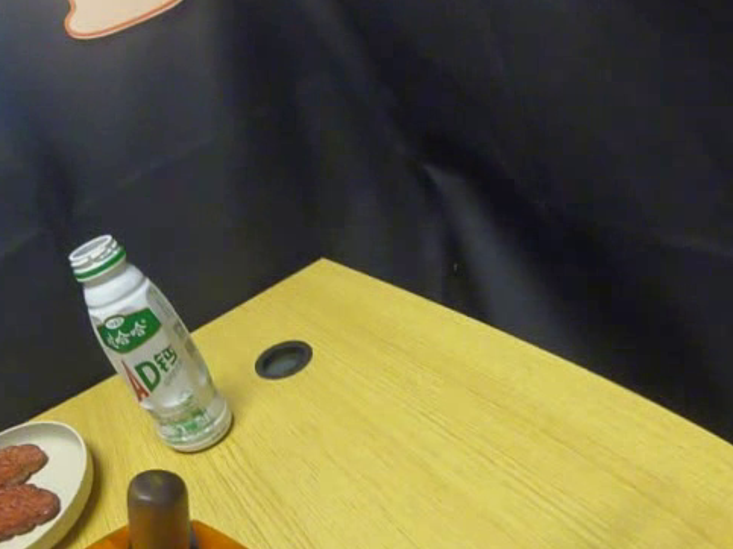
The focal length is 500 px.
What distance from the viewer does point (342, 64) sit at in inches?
24.83

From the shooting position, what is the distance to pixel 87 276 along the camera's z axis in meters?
0.280

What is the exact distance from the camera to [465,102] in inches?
23.44

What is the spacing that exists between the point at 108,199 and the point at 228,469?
1.226 ft

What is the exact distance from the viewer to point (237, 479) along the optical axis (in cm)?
31.4

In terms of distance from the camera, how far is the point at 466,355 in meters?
0.391

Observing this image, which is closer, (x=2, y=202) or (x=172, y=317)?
(x=172, y=317)

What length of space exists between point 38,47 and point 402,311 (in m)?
0.520

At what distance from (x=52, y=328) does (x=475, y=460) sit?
47.8 centimetres

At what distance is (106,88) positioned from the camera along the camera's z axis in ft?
1.580

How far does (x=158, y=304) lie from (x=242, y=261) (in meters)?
0.307

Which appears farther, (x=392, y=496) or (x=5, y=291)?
(x=5, y=291)

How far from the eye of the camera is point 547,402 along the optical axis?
1.030ft

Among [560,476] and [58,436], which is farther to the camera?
[58,436]

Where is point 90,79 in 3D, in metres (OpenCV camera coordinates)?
(-0.287, -0.271, 0.469)

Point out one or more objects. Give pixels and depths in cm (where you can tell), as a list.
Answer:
- bench [469, 510]: 24.8 cm
- spoon [160, 523]: 8.6 cm
- oval cream dish [75, 464]
- upright plastic bottle [160, 351]: 30.7 cm

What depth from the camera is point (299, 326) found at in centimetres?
52.0

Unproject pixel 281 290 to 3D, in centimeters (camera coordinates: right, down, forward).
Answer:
(-10.8, 2.3, 62.8)
